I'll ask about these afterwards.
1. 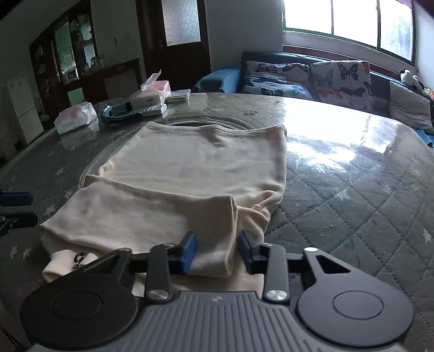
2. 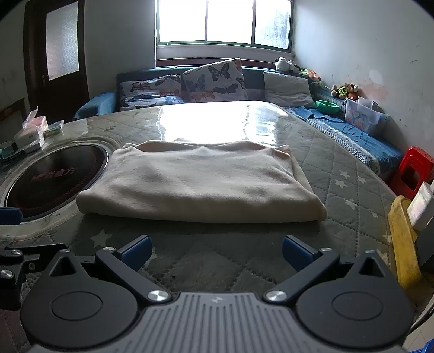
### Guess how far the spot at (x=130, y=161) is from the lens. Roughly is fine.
roughly 25 cm

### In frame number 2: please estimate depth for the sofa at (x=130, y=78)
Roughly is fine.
roughly 166 cm

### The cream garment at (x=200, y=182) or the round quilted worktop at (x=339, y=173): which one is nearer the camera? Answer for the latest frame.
the cream garment

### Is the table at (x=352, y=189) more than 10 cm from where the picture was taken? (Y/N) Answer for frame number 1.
Y

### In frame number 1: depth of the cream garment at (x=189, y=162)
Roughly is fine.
roughly 29 cm

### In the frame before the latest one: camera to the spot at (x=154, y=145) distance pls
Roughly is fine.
roughly 34 cm

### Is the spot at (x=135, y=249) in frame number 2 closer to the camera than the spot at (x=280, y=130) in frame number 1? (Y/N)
Y

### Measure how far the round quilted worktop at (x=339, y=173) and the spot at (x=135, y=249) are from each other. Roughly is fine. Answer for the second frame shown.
roughly 32 cm

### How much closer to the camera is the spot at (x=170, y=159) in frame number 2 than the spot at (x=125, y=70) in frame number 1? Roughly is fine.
171 cm

